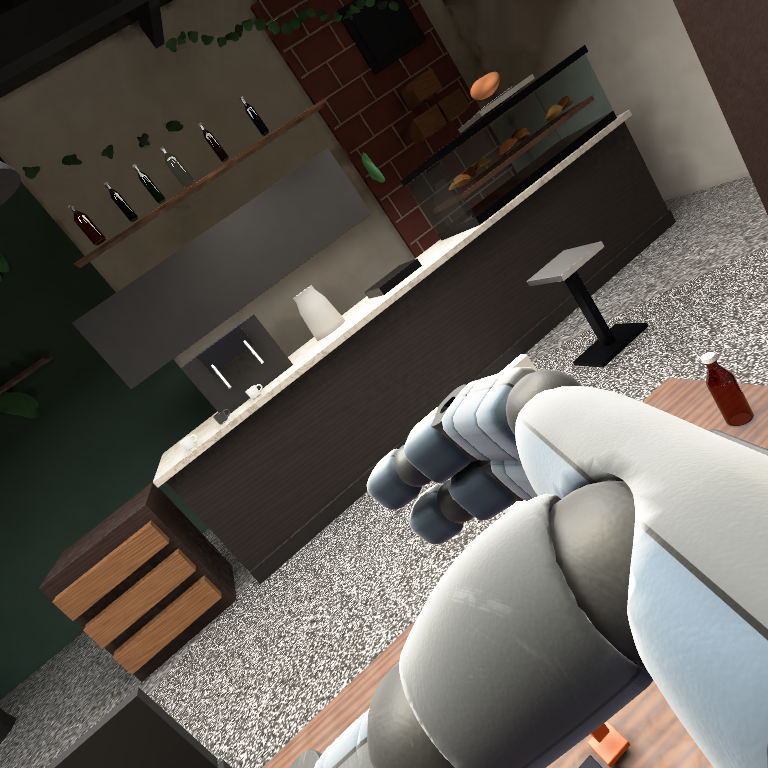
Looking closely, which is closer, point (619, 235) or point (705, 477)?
point (705, 477)

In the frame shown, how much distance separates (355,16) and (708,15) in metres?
3.789

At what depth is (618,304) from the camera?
3.999 metres

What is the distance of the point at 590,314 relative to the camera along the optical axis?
3423 millimetres

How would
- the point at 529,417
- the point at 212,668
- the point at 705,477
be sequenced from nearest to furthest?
the point at 705,477 → the point at 529,417 → the point at 212,668

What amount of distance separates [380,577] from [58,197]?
4.589 meters

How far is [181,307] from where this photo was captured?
4.246m

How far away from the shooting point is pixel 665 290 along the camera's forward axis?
3.718 meters

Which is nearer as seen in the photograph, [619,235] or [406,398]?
[406,398]

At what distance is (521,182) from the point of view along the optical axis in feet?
13.742

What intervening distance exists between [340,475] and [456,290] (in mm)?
1661

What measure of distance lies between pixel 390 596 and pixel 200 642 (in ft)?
5.451

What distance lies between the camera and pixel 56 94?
4867 millimetres

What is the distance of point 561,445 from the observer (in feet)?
0.284

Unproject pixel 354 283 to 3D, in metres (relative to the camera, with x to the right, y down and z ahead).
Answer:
(-0.330, -1.124, 5.918)

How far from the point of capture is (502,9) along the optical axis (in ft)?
17.802

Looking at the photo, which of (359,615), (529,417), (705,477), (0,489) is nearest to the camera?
(705,477)

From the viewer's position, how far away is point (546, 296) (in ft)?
14.267

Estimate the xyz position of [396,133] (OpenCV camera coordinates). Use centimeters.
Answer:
(13.8, -276.5, 583.9)

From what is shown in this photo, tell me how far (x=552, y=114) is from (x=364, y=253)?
2354 mm

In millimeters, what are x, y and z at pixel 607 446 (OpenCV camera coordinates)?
(33, 9, 77)

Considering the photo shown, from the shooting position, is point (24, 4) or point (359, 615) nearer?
point (359, 615)

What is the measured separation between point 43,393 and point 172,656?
282.6 centimetres
